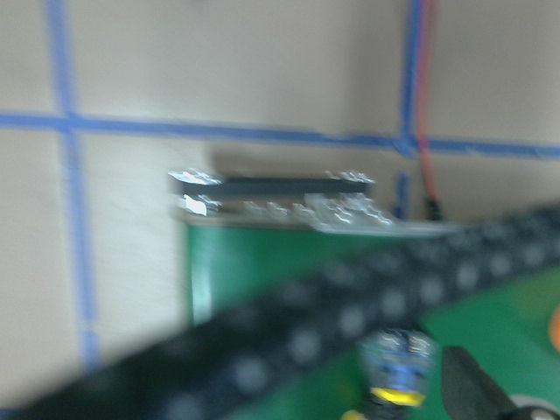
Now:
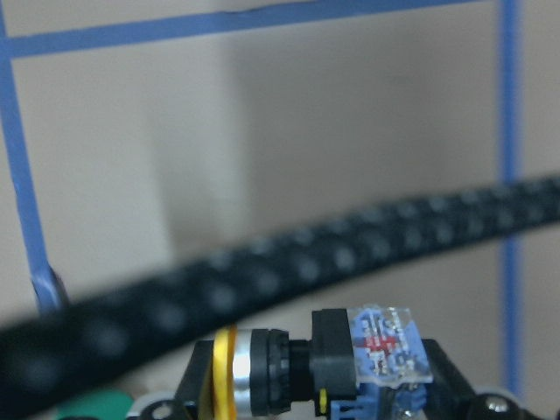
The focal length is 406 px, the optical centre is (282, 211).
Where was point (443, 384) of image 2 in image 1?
on the gripper
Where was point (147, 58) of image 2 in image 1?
out of view
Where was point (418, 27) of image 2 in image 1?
out of view
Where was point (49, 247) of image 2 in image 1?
out of view
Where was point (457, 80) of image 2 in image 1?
out of view
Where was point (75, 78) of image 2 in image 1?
out of view
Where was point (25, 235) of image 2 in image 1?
out of view
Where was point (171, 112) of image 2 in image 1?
out of view
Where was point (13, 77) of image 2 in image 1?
out of view
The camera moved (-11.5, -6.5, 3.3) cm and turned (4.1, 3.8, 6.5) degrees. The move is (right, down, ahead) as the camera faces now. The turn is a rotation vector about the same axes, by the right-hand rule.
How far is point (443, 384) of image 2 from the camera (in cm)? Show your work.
In image 1: it moves with the camera, so can't triangulate
Depth ≈ 12.2 cm
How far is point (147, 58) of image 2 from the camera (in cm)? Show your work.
In image 1: out of view, so can't triangulate
Depth ≈ 23.9 cm
